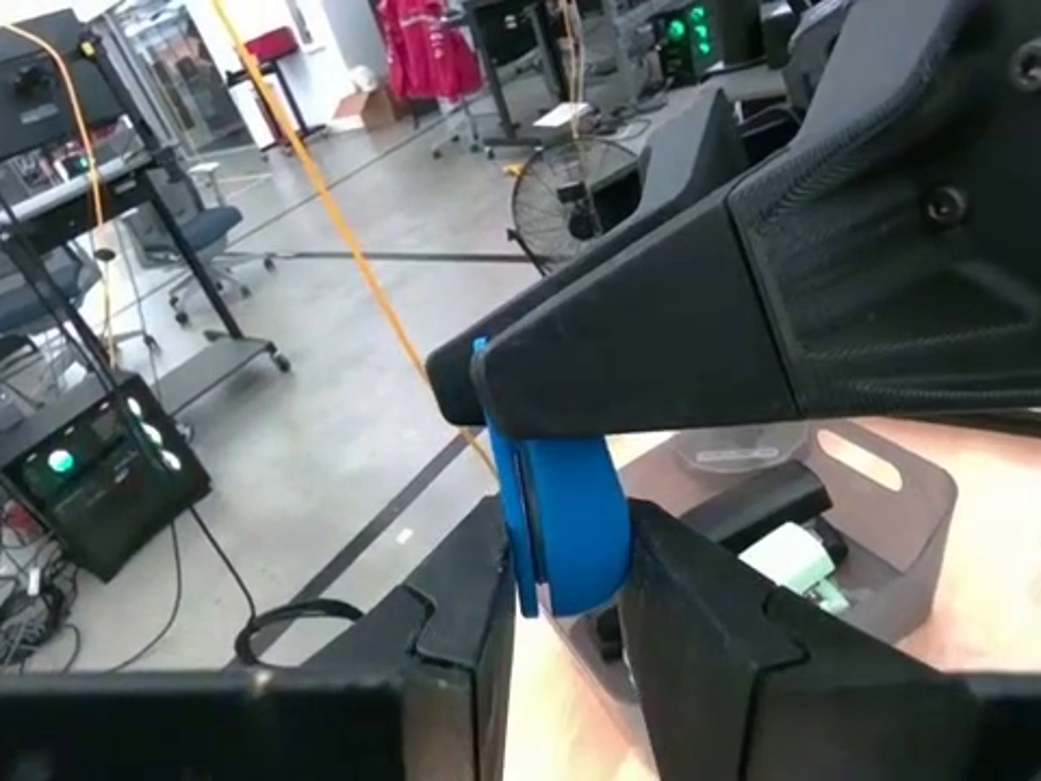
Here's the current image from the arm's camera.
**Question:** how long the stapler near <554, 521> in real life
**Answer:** Approx. 1.0 in

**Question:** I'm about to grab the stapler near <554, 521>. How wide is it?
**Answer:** Approx. 0.6 in

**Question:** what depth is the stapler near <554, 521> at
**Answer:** Approx. 3.6 in

